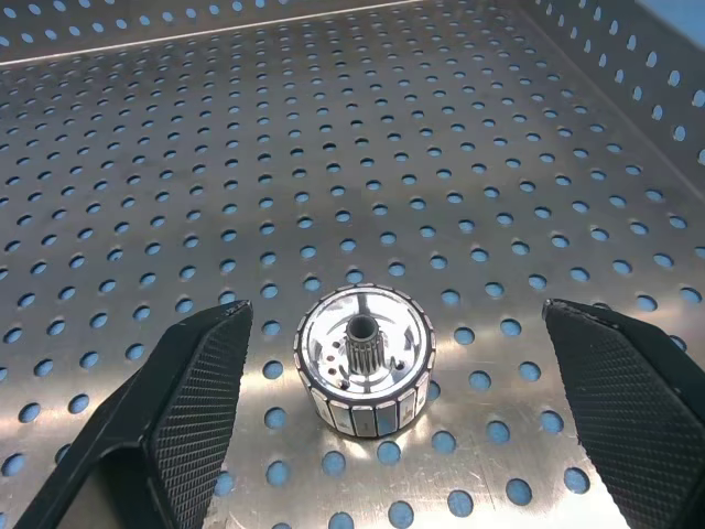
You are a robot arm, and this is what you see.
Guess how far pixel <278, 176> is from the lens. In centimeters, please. 22.2 centimeters.
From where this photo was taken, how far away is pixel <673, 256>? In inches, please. 6.9 inches.
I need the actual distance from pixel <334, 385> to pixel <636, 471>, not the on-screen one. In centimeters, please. 7.5 centimeters.
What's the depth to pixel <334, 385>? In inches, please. 5.0 inches.
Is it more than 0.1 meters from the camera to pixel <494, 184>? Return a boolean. True
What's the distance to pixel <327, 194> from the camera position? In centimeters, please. 21.1 centimeters.
